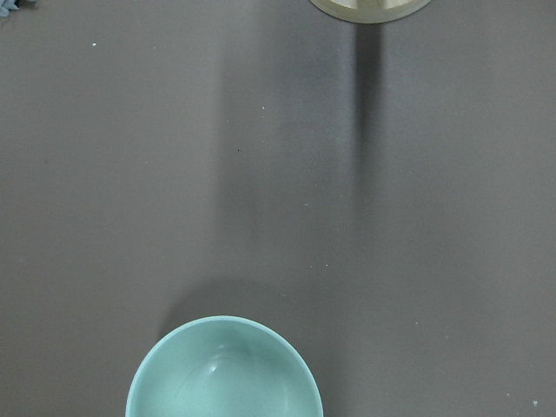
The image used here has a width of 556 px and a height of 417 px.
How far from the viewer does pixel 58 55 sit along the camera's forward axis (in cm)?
39.4

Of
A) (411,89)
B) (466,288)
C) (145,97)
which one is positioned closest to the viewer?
(466,288)

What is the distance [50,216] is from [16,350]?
0.12 m

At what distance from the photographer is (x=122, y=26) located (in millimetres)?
392

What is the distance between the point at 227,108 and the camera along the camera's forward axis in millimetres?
366

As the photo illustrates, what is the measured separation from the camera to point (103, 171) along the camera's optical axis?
0.37 metres

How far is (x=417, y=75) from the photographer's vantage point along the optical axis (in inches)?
13.83

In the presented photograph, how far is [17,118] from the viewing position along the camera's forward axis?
0.39 metres

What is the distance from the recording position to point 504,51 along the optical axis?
1.135 feet

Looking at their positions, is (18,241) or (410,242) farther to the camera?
(18,241)

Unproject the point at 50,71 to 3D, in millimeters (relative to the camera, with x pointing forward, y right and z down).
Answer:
(392, -224, -133)

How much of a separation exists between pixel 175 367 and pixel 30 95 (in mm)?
295

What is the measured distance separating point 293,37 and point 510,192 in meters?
0.23

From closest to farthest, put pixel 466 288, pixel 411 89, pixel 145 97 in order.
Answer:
1. pixel 466 288
2. pixel 411 89
3. pixel 145 97

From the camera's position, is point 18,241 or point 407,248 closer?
point 407,248

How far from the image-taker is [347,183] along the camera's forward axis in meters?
0.34

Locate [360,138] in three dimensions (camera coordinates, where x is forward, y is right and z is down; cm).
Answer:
(34.7, 7.1, -5.9)

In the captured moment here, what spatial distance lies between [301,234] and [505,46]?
24.0 cm

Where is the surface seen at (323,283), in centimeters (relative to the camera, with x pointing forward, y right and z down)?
(33.1, 3.7, 6.3)

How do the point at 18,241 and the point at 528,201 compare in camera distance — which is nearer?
the point at 528,201

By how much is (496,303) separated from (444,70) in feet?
0.65

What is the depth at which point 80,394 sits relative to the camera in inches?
13.25
